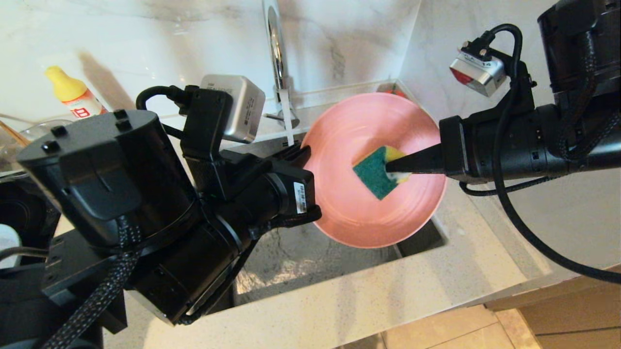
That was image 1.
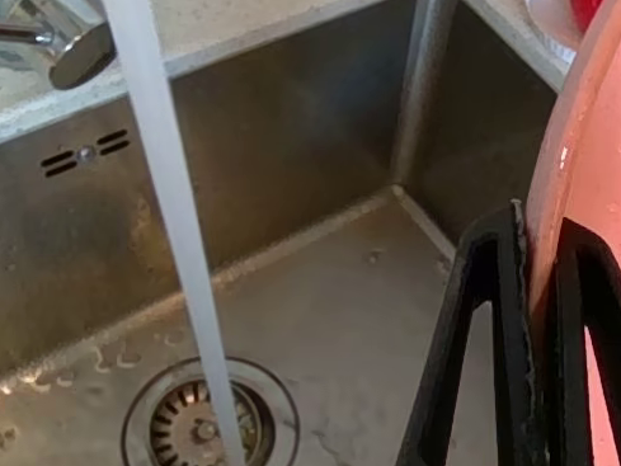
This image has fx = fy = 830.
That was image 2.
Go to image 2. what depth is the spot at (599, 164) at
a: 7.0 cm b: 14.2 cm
b
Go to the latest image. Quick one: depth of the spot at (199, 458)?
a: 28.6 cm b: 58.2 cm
b
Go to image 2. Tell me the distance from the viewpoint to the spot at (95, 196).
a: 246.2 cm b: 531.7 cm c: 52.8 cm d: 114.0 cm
c
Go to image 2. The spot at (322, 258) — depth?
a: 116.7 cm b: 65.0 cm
b
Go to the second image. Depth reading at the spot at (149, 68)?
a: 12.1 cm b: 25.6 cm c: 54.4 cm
b
